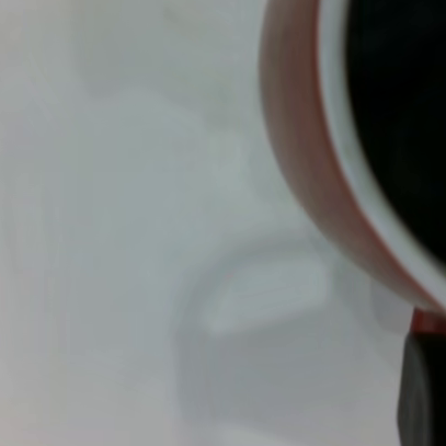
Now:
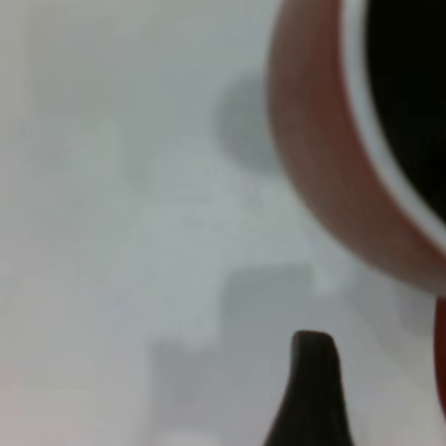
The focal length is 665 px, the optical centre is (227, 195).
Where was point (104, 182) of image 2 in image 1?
out of view
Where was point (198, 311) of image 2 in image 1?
out of view
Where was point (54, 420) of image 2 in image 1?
out of view
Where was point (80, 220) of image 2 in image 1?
out of view
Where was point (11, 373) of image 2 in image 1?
out of view
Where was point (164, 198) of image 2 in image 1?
out of view
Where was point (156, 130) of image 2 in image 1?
out of view
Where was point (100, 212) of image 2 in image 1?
out of view
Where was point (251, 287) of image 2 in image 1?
out of view
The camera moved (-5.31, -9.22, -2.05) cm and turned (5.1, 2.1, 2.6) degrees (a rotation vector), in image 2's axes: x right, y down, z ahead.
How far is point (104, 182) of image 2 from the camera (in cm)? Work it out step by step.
In image 1: out of view, so can't triangulate
Depth ≈ 19.5 cm
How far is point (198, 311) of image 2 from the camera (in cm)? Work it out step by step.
In image 1: out of view, so can't triangulate
Depth ≈ 19.9 cm
